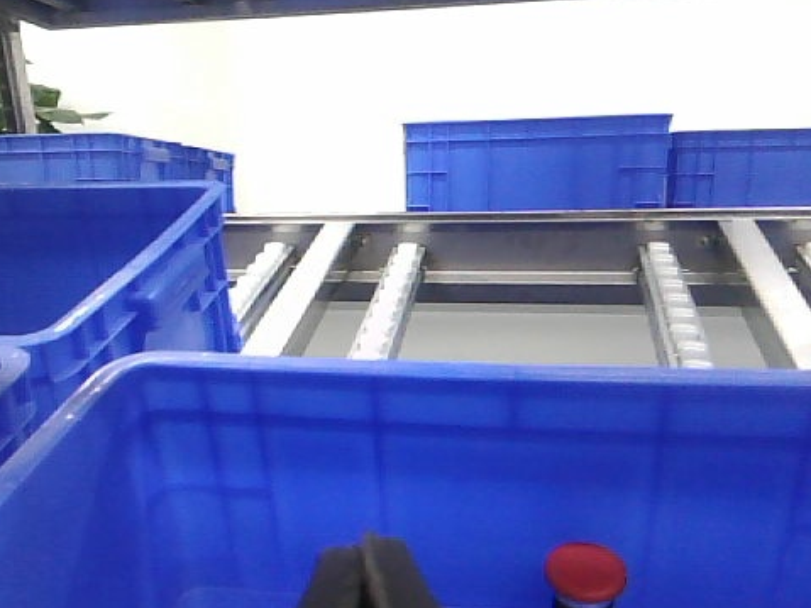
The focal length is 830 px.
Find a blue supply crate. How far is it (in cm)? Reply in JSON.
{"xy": [606, 161], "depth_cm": 142.4}
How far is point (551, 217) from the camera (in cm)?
106.8
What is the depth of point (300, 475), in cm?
45.5
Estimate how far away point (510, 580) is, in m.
0.462
